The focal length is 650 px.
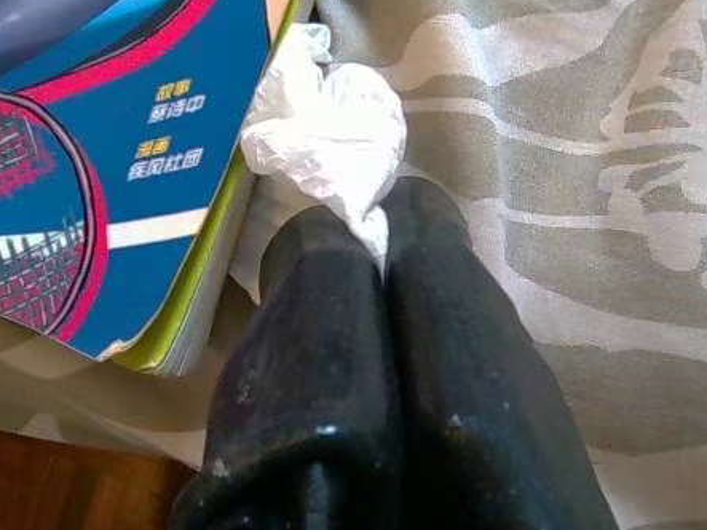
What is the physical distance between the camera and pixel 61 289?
0.358ft

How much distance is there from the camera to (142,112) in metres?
0.110

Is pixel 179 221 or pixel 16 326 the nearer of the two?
pixel 179 221

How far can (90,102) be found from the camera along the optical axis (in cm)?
11.3

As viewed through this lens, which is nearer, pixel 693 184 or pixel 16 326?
pixel 693 184

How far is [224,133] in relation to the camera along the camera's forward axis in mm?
105

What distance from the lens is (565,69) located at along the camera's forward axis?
11.2cm

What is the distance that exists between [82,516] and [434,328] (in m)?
0.623

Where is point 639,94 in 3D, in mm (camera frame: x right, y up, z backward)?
(49, 29, -110)

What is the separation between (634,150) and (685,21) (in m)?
0.024

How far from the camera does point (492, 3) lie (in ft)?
0.371

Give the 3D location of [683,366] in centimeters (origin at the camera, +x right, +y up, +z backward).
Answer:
(5.6, -1.7, -10.8)

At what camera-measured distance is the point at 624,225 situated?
0.110 m

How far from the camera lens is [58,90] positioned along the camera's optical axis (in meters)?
0.115

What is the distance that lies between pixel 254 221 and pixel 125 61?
0.120 ft

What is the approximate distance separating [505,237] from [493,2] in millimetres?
41

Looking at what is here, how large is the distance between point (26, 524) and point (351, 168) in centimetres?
63.6

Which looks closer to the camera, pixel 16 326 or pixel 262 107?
pixel 262 107

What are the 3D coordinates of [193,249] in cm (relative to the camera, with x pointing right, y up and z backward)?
(-2.6, 0.2, -10.4)

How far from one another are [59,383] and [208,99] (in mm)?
71

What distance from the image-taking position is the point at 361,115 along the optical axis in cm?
10.9
